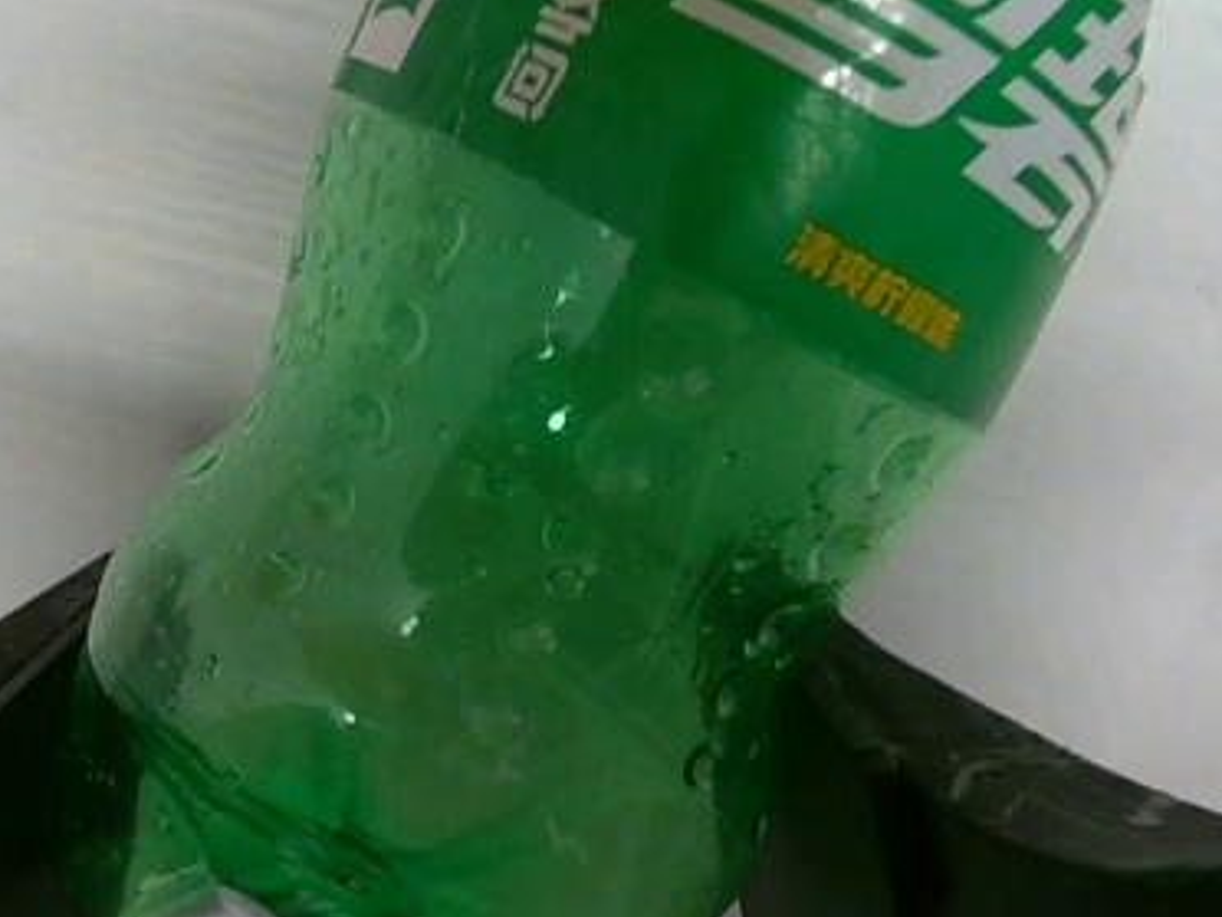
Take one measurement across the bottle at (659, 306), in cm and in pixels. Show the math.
Physical size ≈ 5.4 cm
Edge pixels: (317, 158), (968, 441)
Size in the image = √((968 − 317)² + (441 − 158)²) = 710 px
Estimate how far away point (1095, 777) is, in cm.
8.2
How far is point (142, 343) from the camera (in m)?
0.148
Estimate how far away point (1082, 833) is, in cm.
6.7
